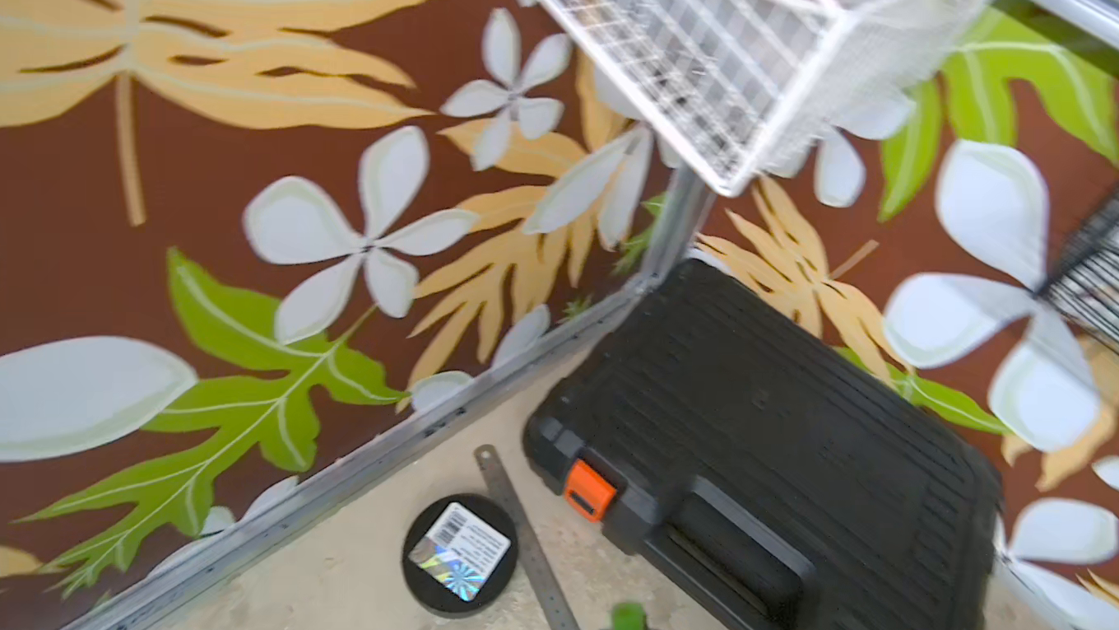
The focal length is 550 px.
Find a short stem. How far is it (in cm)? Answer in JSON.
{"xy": [121, 81], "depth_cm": 20.2}
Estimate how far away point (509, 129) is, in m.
0.37
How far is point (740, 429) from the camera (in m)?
0.46
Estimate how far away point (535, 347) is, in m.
0.61
